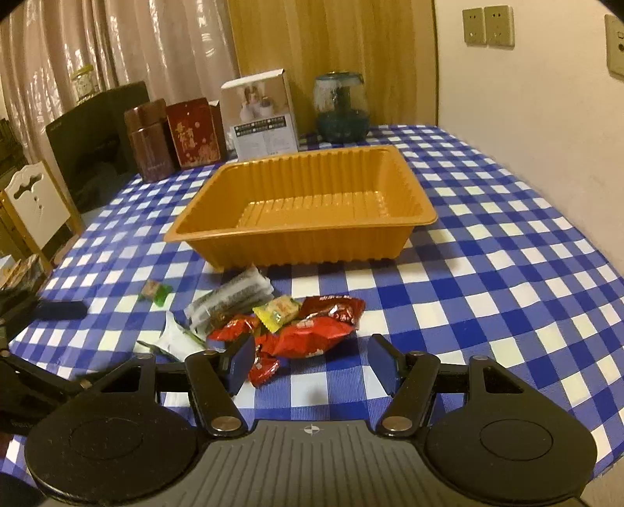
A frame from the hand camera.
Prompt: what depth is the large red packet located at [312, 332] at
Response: 21.1 cm

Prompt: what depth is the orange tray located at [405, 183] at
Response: 31.0 cm

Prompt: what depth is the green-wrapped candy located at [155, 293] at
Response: 29.5 cm

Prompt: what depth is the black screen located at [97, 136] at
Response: 67.0 cm

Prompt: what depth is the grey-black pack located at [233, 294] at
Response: 26.8 cm

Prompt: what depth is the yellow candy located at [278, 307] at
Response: 25.3 cm

